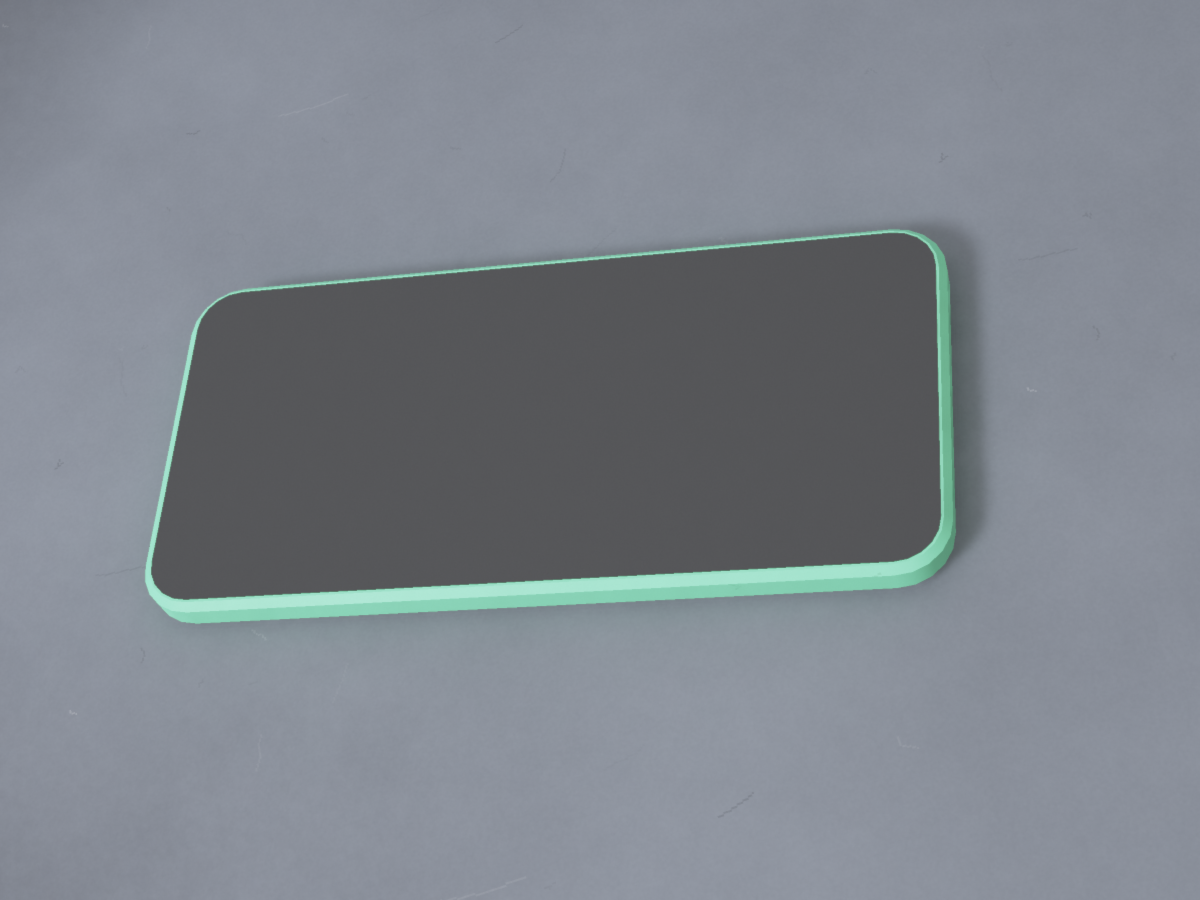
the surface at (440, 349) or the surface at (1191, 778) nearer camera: The surface at (1191, 778)
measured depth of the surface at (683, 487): 393 mm
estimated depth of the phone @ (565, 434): 406 mm
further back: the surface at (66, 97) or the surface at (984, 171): The surface at (66, 97)
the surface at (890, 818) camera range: 358 mm
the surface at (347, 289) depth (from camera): 438 mm
